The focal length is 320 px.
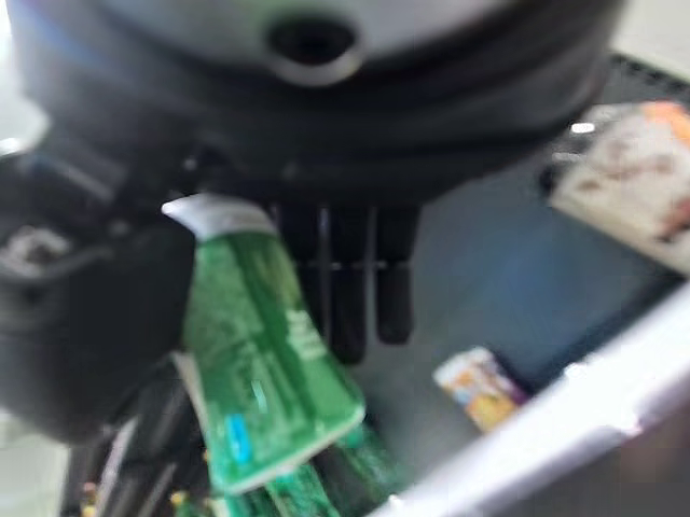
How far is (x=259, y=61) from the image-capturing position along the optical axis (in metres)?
0.04

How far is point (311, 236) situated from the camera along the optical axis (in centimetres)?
11.1

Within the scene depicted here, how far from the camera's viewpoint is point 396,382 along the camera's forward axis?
427mm

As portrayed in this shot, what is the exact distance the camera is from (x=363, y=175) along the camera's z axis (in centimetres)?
6.4

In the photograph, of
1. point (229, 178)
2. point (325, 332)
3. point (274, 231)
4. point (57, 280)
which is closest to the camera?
point (57, 280)

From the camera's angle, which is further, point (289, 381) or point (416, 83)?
point (289, 381)

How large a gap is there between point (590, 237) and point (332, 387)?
0.34m

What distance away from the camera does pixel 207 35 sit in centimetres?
4.2

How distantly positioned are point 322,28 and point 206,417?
0.08 m

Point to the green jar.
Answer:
(264,355)

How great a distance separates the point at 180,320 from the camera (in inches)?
2.65

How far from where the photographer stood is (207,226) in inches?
3.20

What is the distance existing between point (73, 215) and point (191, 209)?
31 millimetres

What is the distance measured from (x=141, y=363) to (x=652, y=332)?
25.3cm

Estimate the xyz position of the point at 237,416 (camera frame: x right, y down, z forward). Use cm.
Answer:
(-2.3, 3.2, 7.0)

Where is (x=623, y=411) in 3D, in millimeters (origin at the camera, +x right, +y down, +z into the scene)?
(166, 85, 192)

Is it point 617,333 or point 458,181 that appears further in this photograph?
point 617,333

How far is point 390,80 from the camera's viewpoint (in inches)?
1.93
